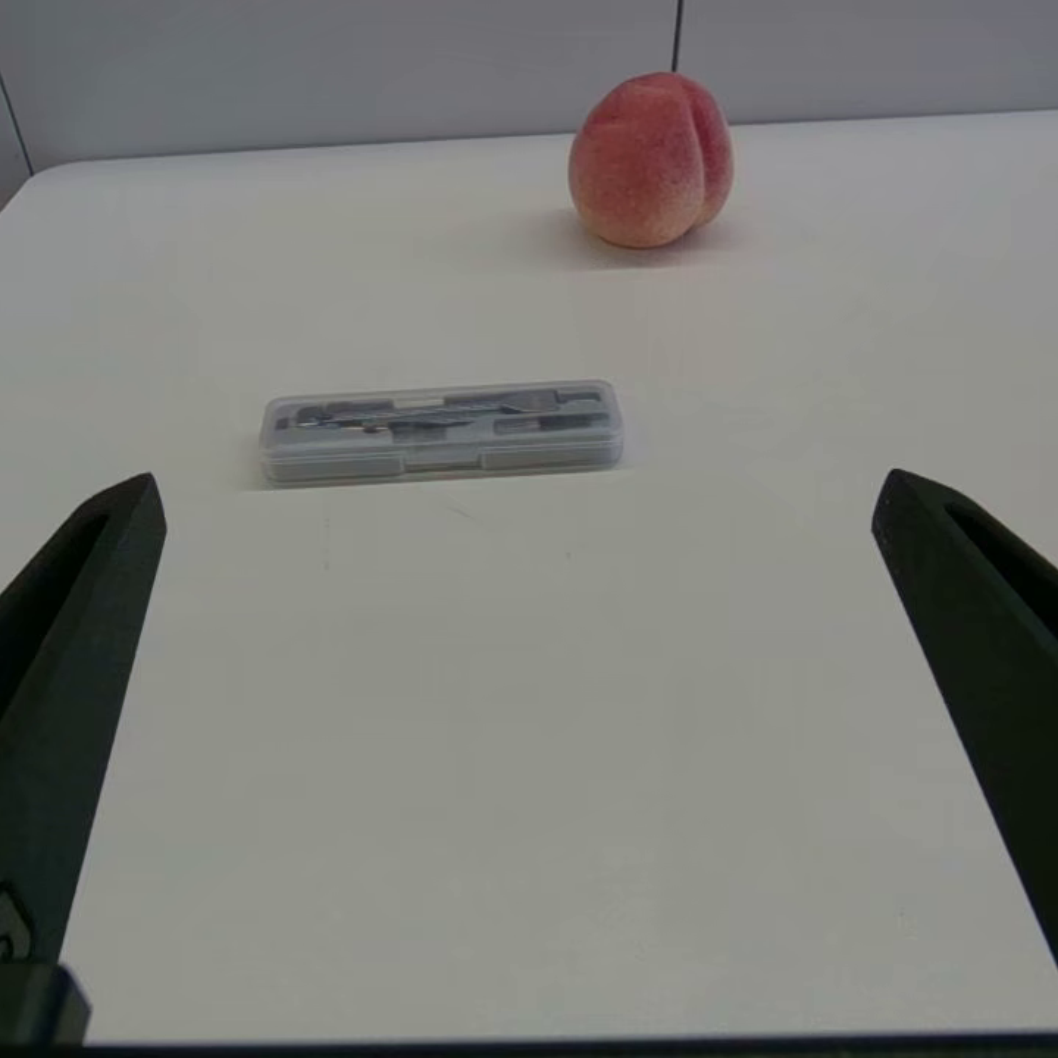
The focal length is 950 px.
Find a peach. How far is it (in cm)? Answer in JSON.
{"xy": [653, 149], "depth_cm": 41.7}
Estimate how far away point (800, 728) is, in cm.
24.4
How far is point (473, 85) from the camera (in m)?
0.57
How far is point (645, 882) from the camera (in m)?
0.21
